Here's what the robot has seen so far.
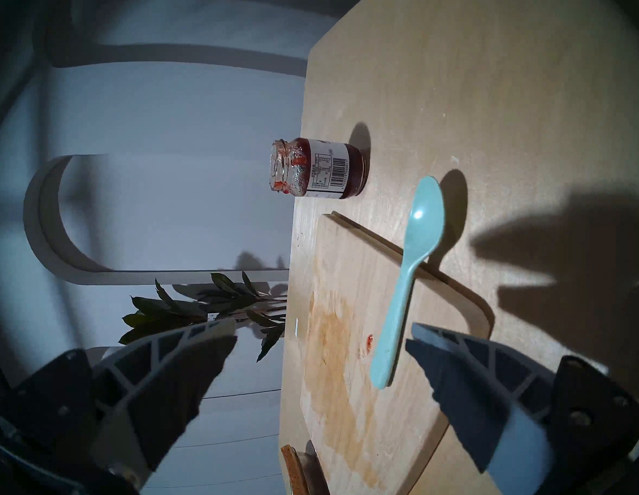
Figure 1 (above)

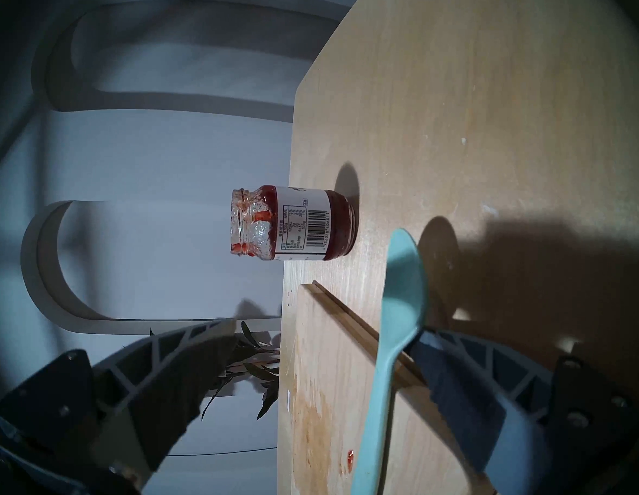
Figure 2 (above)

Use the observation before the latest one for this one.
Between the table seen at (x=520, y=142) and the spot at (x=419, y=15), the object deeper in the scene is the spot at (x=419, y=15).
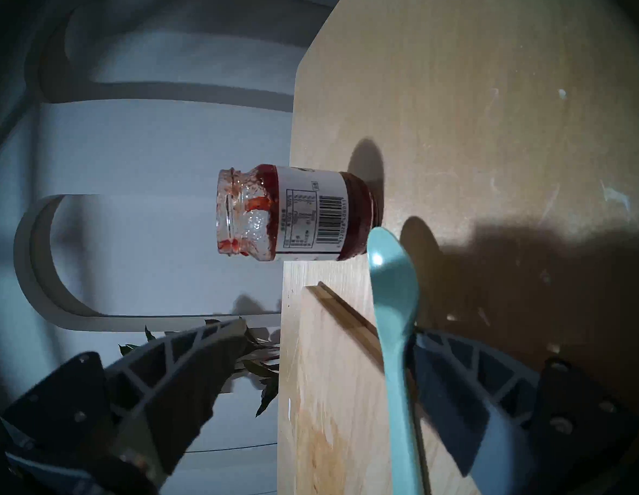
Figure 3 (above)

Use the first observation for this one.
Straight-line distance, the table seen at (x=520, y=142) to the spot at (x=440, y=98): 7.2 cm.
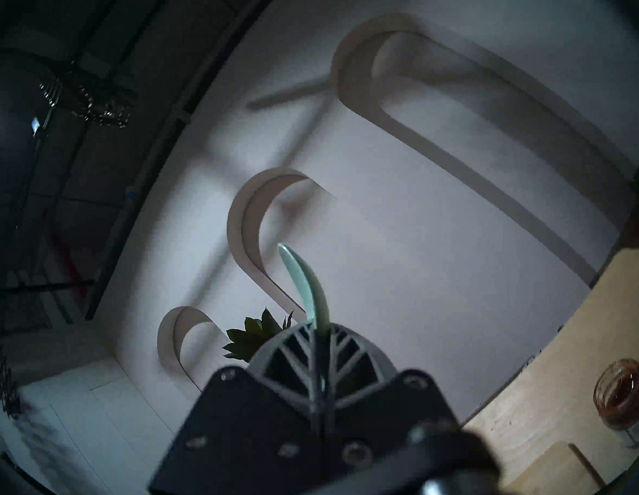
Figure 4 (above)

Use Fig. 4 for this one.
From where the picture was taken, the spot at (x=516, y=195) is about 146.0 cm away.
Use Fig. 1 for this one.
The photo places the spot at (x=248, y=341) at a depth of 215.2 cm.
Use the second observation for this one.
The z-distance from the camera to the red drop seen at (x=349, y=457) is 15.5 cm.
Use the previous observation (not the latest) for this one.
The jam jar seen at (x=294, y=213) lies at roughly 13.7 cm from the camera.
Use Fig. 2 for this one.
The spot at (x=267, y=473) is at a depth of 195.5 cm.
